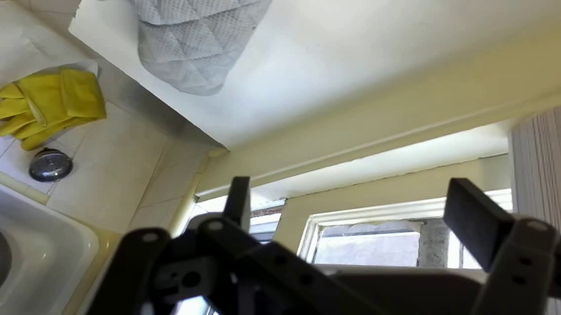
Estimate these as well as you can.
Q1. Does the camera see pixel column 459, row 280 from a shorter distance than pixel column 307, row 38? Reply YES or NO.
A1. YES

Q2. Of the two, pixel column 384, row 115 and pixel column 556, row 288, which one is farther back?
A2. pixel column 384, row 115

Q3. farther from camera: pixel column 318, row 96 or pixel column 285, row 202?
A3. pixel column 285, row 202

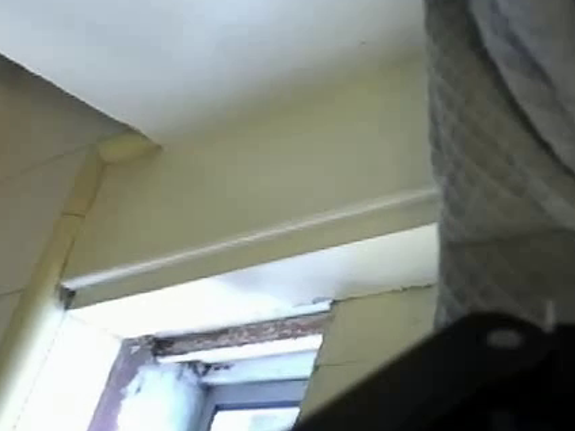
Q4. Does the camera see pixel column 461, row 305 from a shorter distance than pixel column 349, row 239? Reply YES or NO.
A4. YES

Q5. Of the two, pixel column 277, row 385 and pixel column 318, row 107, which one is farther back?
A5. pixel column 277, row 385

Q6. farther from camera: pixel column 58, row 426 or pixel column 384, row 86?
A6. pixel column 58, row 426

